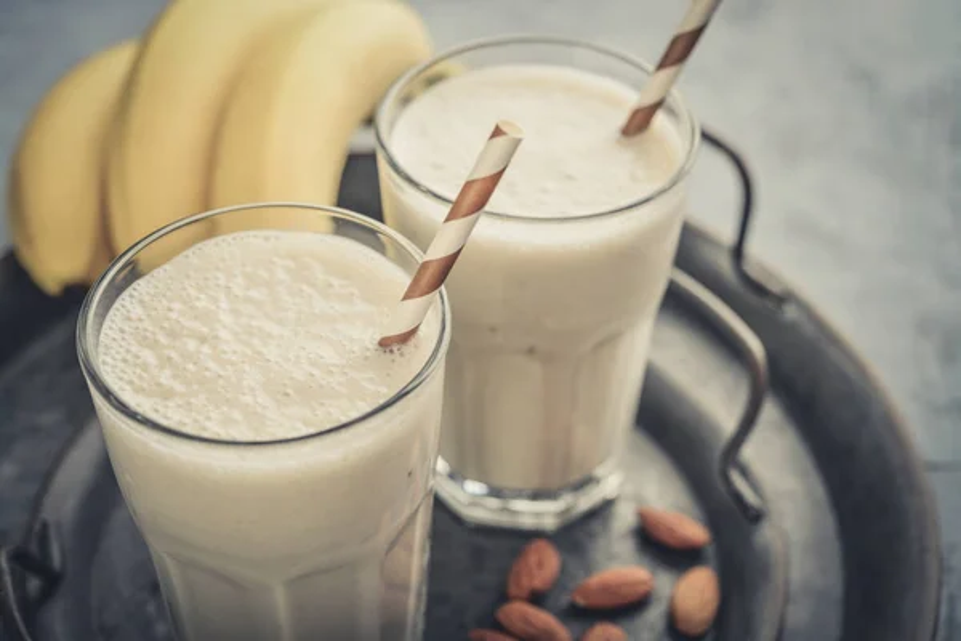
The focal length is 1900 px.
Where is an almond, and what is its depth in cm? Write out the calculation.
Position in the image: (614, 588)
Endpoints: (570, 598), (652, 579)
Apparent size = √((652 - 570)² + (598 - 579)²) = 84 px
Actual size ≈ 2.3 cm
Distance from the camera = focal length × actual size / apparent size = 1900 × 2.3 / 84 = 52.0 cm
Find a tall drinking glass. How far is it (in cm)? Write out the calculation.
Position in the image: (538, 268)
Endpoints: (534, 37), (543, 528)
Apparent size = √((543 - 534)² + (528 - 37)²) = 491 px
Actual size ≈ 13.6 cm
Distance from the camera = focal length × actual size / apparent size = 1900 × 13.6 / 491 = 52.6 cm
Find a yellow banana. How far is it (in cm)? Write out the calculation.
Position in the image: (68, 173)
Endpoints: (45, 289), (96, 55)
Apparent size = √((96 - 45)² + (289 - 55)²) = 239 px
Actual size ≈ 7.4 cm
Distance from the camera = focal length × actual size / apparent size = 1900 × 7.4 / 239 = 58.8 cm
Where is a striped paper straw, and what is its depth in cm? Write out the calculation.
Position in the image: (454, 233)
Endpoints: (388, 346), (513, 124)
Apparent size = √((513 - 388)² + (346 - 124)²) = 255 px
Actual size ≈ 5.8 cm
Distance from the camera = focal length × actual size / apparent size = 1900 × 5.8 / 255 = 43.2 cm
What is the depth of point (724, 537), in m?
0.544
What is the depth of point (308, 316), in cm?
45.8
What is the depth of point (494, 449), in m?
0.560
